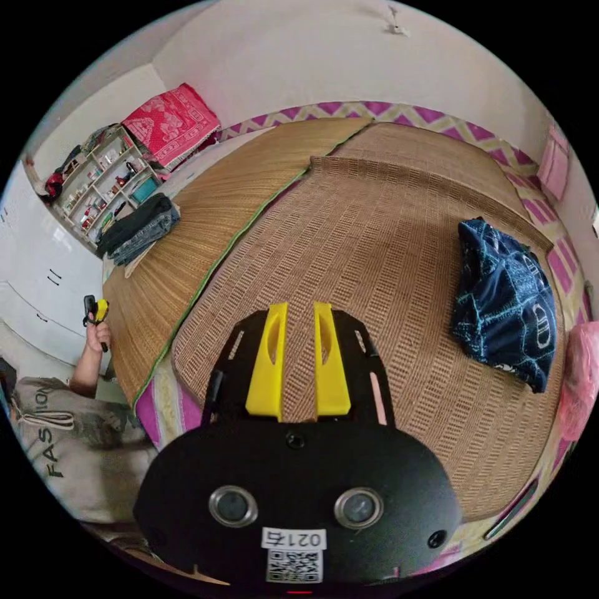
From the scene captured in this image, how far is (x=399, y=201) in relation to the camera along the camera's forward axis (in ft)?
1.450

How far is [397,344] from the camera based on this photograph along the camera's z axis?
29.4 cm

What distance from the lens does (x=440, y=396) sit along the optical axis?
23.5 cm

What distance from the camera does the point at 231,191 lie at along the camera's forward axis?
669 mm

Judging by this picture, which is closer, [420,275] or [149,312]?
[420,275]

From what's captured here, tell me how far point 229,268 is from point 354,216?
14.77 inches

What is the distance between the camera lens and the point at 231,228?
53.7 centimetres

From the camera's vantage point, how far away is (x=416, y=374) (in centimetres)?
26.4

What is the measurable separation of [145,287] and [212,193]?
549mm

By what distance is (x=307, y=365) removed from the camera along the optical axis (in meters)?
0.313

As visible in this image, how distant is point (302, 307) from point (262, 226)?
0.306 m

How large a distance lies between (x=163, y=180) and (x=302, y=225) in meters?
2.314

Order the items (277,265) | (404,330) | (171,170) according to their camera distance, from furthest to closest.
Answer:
(171,170), (277,265), (404,330)

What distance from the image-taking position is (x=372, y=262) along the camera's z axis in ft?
1.236

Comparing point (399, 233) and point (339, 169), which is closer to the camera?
point (399, 233)

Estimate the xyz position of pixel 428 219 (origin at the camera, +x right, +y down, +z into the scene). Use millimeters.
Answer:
(355, -244, 394)

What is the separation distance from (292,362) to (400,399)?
0.668 ft

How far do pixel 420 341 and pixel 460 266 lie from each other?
0.218 meters

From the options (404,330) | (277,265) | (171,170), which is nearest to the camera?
(404,330)

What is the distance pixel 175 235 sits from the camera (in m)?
0.635

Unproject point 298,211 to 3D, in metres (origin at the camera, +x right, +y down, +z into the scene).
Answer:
(-0.011, -0.292, 0.502)

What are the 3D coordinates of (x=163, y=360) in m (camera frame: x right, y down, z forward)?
(-0.369, 0.141, 0.381)
